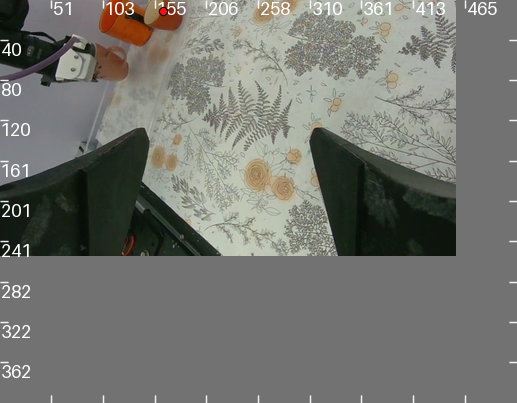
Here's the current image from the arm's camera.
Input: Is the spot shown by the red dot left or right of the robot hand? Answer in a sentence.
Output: To grasp the spot shown by the red dot, the jaws have to slide left.
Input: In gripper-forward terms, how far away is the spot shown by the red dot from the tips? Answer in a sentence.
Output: The along-axis distance from the fingertips to the spot shown by the red dot works out to 15.1 inches.
